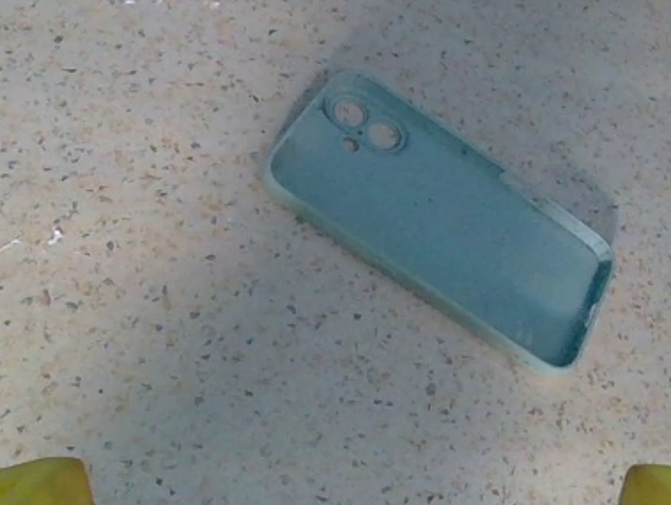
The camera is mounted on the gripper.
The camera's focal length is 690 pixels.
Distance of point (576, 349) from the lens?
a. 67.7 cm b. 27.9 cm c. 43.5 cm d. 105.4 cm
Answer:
b.
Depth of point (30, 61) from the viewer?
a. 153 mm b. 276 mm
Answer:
b.
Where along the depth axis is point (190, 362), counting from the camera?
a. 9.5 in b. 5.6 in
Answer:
a.
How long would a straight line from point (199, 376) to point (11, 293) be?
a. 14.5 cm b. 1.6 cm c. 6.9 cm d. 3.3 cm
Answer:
c.
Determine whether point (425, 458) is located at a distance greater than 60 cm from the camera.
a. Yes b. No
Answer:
b.
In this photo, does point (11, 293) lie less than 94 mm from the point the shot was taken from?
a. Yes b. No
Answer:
b.
